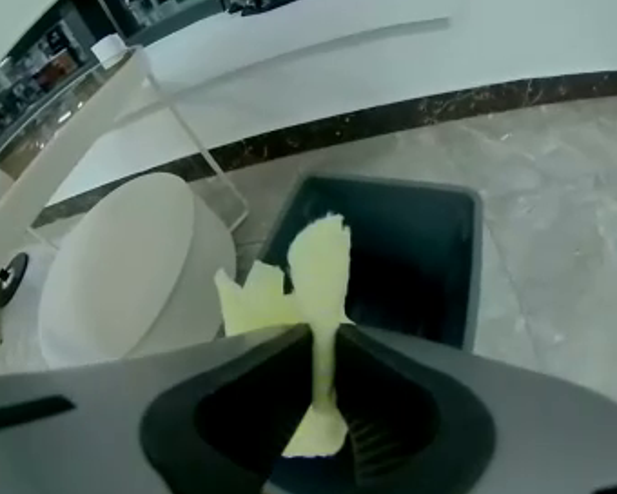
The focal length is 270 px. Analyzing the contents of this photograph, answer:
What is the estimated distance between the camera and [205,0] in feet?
1.921

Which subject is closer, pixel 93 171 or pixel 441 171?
pixel 441 171

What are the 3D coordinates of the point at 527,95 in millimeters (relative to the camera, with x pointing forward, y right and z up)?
(531, 592, 385)

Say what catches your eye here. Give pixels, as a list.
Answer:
- yellow paper (311, 280)
- bin (414, 253)

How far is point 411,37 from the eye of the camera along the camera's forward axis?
448mm

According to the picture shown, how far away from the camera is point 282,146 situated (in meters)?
0.726

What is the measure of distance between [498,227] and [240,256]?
0.557 m

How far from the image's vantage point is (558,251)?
15.87 inches

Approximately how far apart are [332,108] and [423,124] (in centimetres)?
25.3

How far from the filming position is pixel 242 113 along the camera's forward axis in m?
0.637

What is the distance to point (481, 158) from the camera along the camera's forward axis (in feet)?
1.800

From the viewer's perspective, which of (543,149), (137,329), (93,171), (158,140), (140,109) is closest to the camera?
(137,329)

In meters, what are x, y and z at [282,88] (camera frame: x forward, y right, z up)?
(0.573, -0.067, 0.370)

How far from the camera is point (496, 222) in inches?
18.70

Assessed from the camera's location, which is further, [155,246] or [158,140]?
[158,140]

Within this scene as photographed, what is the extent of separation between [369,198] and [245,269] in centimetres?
40.9

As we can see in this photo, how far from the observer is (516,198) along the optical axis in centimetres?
47.8

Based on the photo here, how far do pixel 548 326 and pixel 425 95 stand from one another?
1.854 feet
